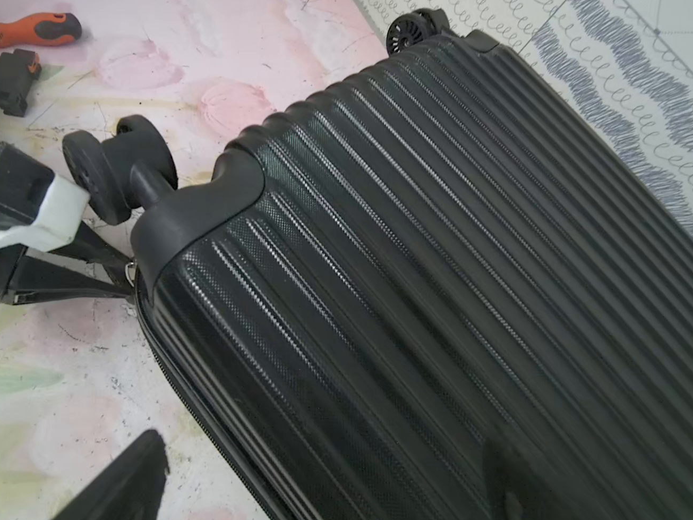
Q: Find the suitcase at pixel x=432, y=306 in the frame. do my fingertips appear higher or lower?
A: Lower.
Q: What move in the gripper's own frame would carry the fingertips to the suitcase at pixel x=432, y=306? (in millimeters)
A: 58 millimetres to the right, 23 millimetres down, 91 millimetres forward.
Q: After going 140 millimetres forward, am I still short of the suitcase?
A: No.
